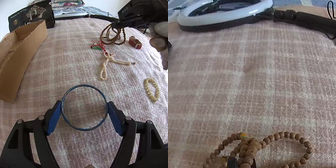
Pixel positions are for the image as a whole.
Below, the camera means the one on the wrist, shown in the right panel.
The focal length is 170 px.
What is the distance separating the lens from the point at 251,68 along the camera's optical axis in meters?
0.25

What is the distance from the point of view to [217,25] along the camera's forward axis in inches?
13.38

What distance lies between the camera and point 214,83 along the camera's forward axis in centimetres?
23.5

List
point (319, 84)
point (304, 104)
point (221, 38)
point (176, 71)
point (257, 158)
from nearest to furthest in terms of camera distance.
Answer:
point (257, 158) → point (304, 104) → point (319, 84) → point (176, 71) → point (221, 38)

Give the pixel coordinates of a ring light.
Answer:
(225,12)

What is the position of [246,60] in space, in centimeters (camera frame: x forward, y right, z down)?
(26.3, -0.9, -3.7)

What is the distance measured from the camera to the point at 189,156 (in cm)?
16.3

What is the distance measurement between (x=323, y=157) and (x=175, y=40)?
0.36m

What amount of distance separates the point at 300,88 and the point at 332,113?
5.4 cm

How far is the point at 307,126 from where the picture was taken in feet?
0.58

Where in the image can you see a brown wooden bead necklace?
(287, 136)

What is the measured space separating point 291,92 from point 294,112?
31 mm

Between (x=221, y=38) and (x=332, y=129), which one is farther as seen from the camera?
(x=221, y=38)

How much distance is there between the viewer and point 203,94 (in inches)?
8.79

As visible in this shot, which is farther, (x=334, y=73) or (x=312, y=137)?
(x=334, y=73)

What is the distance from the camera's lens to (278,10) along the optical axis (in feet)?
1.13

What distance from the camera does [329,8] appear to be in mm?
396

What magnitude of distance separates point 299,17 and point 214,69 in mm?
203

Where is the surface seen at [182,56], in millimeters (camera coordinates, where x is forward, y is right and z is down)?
(295, -128, -57)
